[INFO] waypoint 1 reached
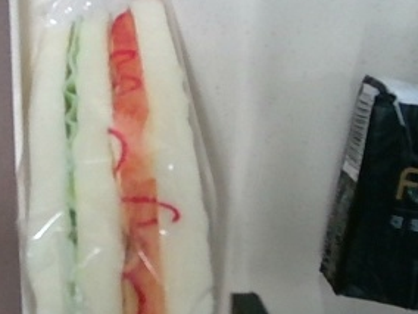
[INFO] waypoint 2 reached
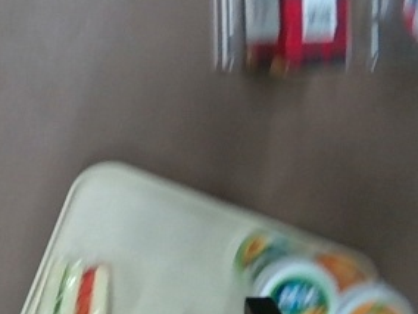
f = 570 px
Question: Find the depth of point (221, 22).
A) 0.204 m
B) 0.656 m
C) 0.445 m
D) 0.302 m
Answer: C

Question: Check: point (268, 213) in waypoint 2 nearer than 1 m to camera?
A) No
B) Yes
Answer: B

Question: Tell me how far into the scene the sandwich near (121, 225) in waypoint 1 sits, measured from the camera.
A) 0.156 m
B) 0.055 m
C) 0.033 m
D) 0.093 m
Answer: A

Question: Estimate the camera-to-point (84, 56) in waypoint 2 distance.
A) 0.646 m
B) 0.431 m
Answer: B

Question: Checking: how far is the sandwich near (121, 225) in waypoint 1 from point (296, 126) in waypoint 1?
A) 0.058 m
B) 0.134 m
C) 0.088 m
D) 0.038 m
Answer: C

